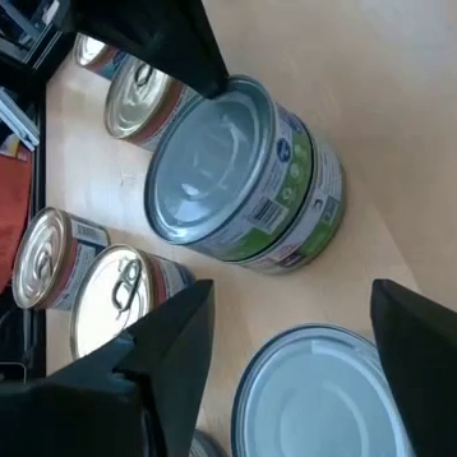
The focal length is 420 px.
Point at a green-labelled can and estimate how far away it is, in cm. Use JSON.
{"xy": [229, 176], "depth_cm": 18.5}
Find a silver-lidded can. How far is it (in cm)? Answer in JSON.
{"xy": [64, 240], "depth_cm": 32.5}
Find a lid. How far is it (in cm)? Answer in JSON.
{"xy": [209, 161], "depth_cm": 19.6}
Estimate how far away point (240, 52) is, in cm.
30.7
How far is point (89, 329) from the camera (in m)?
0.269
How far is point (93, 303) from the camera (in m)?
0.273
